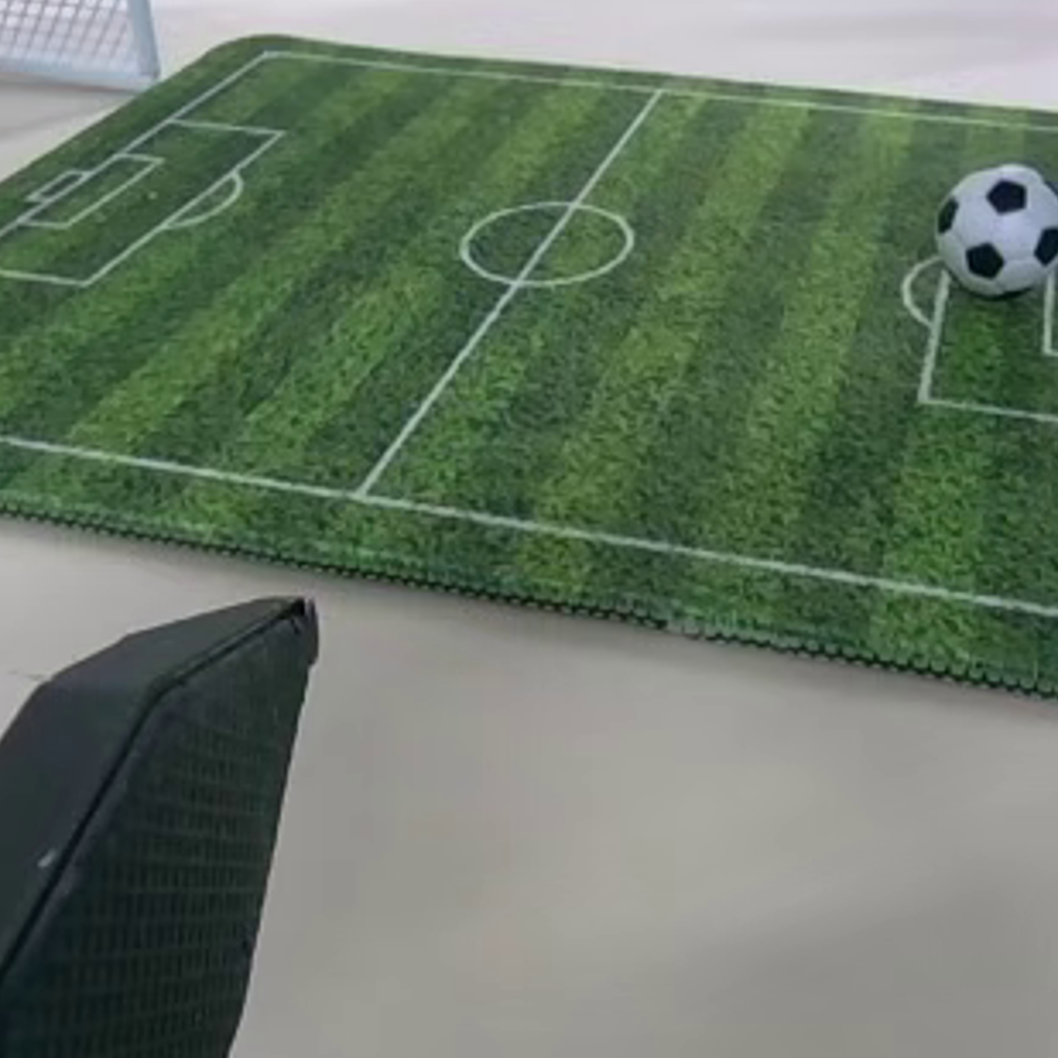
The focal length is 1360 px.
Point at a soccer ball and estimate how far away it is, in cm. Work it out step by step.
Pixel: (1004, 227)
Edge pixels: (1004, 166), (1004, 296)
Span in the image = 296 - 166 = 130 px
Actual span ≈ 2.3 cm
Distance from the camera = focal length × actual span / span in the image = 1360 × 2.3 / 130 = 24.1 cm
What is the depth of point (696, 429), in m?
0.212
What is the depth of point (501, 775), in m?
0.157
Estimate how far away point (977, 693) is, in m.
0.168
